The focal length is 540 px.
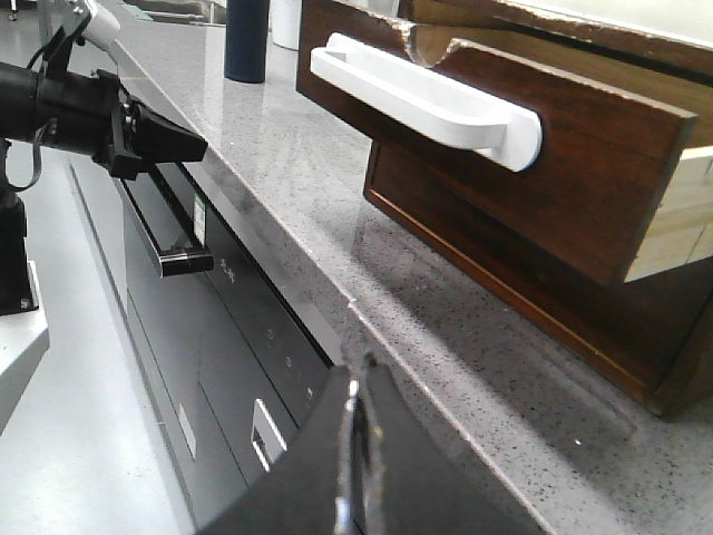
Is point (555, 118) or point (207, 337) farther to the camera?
point (207, 337)

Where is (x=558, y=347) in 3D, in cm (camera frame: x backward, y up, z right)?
(-39.6, -6.6, 14.3)

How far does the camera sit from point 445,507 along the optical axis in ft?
0.218

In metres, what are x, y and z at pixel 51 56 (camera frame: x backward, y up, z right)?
(-0.413, 0.150, -0.232)

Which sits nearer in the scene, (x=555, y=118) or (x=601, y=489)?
(x=555, y=118)

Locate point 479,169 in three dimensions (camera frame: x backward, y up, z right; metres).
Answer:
(-0.297, 0.047, 0.065)

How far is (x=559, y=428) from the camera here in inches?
12.75

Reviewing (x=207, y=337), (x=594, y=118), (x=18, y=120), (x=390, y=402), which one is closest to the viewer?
(x=390, y=402)

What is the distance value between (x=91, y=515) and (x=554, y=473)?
1.168 m

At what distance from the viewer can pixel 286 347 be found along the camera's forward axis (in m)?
0.545

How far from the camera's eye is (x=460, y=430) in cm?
30.9

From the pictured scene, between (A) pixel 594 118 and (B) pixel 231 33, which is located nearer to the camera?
(A) pixel 594 118

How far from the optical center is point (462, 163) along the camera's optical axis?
308mm

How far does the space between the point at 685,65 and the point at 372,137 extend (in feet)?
0.628

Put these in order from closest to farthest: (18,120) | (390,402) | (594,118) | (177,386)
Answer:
(390,402)
(594,118)
(18,120)
(177,386)

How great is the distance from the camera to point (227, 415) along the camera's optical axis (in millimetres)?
762

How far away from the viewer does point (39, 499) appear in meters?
1.165

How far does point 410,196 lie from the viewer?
0.518 m

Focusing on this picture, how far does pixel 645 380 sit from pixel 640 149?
7.35 inches

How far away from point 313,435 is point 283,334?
47.0 cm

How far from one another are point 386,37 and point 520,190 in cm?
14.9

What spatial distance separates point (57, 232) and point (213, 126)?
169.6cm

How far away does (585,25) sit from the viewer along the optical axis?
1.143 ft
